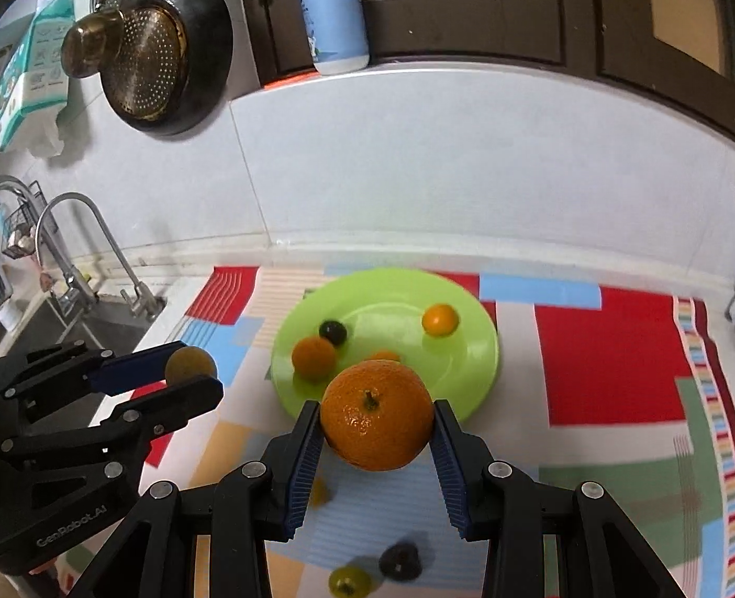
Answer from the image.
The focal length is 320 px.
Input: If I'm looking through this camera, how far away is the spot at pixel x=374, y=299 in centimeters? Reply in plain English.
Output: The camera is 36.0cm from the spot at pixel x=374, y=299.
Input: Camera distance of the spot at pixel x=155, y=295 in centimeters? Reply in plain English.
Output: It's roughly 46.7cm from the lens.
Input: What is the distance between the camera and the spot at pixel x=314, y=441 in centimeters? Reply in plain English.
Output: Somewhere near 9.5cm.
